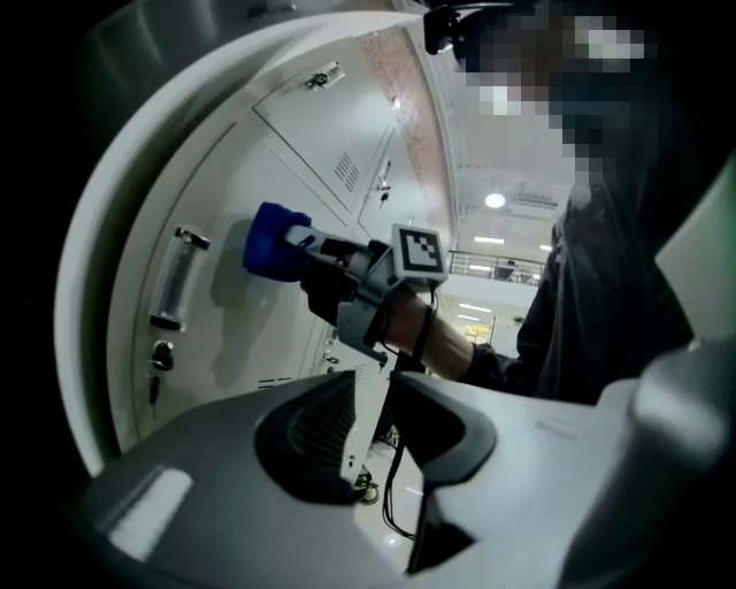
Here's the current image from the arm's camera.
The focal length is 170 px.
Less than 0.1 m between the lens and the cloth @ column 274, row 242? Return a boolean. false
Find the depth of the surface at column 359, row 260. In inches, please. Depth: 7 in.
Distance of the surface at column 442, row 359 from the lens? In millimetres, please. Depth: 193 mm.
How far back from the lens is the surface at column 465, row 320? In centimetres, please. Roughly 454 cm from the viewpoint.
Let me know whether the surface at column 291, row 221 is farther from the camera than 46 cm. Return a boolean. false
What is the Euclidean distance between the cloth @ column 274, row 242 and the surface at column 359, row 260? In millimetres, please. Roughly 98 mm.
